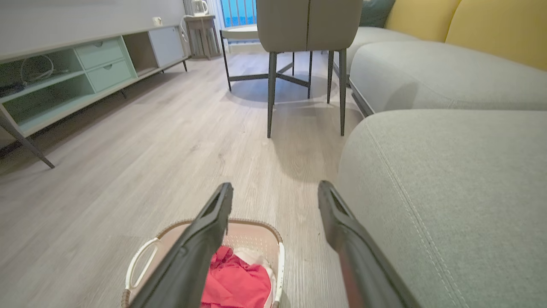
the spot at pixel (x=215, y=19) distance from viewpoint:
311.9 centimetres
the spot at pixel (x=416, y=280) distance from viewpoint:
24.6 centimetres
the low pale-green cabinet located at (x=64, y=72) distance from viewpoint:
130.5 centimetres
the spot at pixel (x=216, y=137) distance from viewpoint:
118.4 centimetres
the spot at pixel (x=283, y=185) distance from viewpoint:
82.6 centimetres
the spot at pixel (x=337, y=86) distance from viewpoint:
174.3 centimetres
the spot at pixel (x=116, y=191) camera range:
86.2 centimetres
